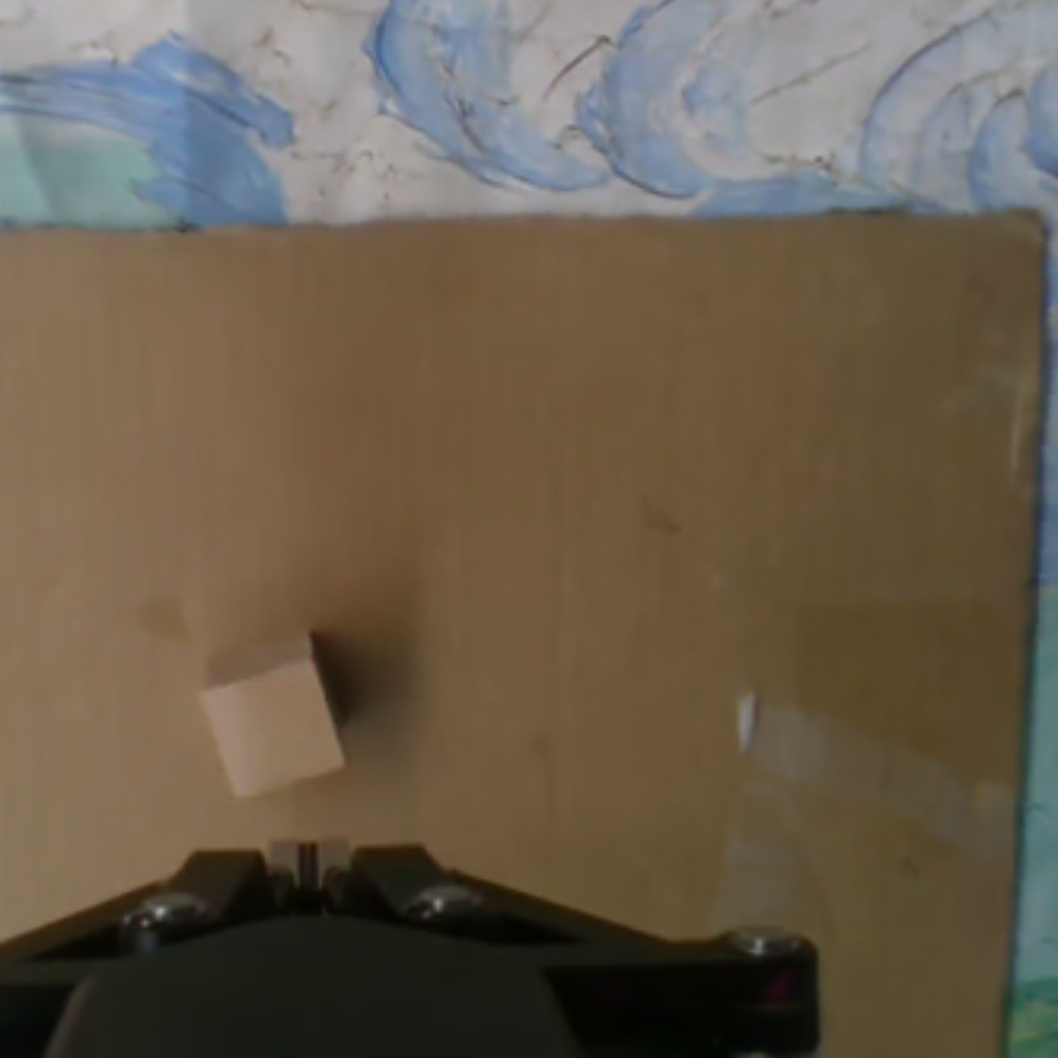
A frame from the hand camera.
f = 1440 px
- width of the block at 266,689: 0.03 meters
